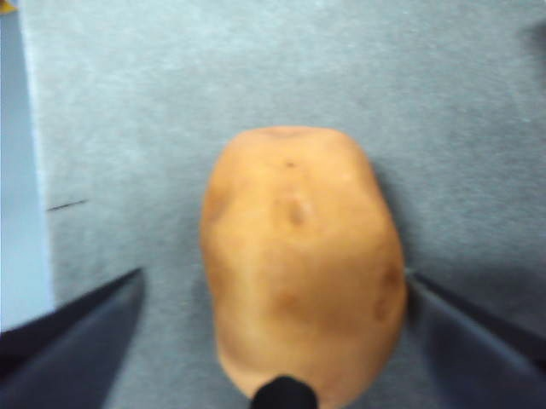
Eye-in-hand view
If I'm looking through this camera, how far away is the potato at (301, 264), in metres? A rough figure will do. 0.10 m
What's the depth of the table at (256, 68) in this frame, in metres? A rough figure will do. 0.19 m
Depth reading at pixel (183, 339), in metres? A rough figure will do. 0.16 m
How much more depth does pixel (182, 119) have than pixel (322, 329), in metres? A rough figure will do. 0.09 m
